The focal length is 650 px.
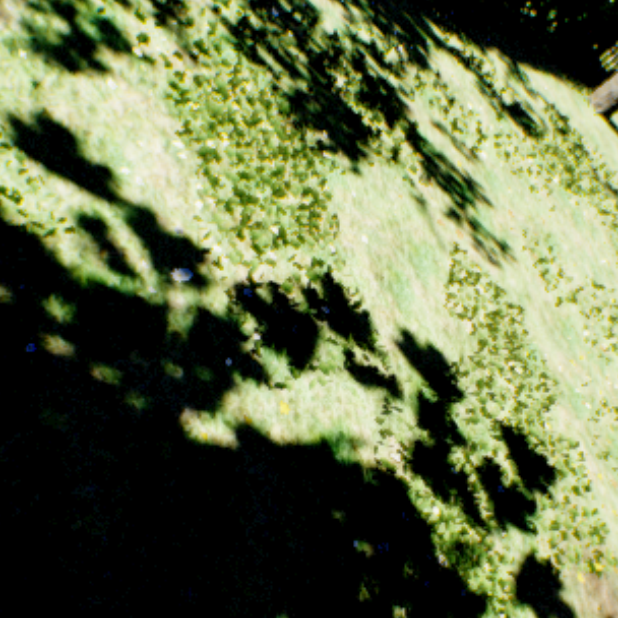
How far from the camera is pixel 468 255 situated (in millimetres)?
8142

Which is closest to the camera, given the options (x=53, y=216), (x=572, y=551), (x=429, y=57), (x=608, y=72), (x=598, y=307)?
(x=53, y=216)

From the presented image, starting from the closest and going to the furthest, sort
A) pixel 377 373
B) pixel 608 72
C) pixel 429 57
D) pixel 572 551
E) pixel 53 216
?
pixel 53 216 < pixel 377 373 < pixel 572 551 < pixel 429 57 < pixel 608 72

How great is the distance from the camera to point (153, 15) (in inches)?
254

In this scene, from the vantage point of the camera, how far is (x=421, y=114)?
9525 mm

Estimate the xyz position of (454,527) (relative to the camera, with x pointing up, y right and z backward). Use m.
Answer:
(-1.81, 1.20, -5.10)

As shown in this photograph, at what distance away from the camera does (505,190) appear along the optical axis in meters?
10.2

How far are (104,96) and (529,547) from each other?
207 inches

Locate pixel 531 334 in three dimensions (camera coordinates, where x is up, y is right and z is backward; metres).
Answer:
(-0.35, 2.84, -8.14)

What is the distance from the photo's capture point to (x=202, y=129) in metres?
5.94

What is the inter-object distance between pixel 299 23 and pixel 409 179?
87.7 inches

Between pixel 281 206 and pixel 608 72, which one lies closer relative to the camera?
pixel 281 206

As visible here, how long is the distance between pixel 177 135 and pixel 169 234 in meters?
1.12

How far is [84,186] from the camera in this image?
473cm

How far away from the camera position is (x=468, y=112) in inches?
426

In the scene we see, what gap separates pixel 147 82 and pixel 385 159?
313cm

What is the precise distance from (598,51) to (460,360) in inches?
664

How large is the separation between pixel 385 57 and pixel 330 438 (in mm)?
6530

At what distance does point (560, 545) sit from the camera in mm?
6033

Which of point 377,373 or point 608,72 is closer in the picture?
point 377,373

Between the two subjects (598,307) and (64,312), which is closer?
(64,312)

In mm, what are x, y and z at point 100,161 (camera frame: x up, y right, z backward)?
(1010, -1469, -4961)

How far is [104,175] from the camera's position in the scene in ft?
16.1
